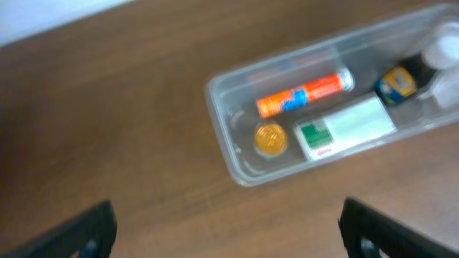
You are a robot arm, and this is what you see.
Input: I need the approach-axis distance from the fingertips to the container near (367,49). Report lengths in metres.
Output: 0.269 m.
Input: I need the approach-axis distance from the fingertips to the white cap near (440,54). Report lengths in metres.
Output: 0.192 m.
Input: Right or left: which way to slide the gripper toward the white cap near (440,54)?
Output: Right.
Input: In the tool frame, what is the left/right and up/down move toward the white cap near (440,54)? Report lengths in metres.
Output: Right 0.230 m and up 0.035 m.
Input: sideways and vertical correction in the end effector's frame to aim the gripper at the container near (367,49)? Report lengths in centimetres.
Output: Right 19.2 cm and up 3.0 cm.
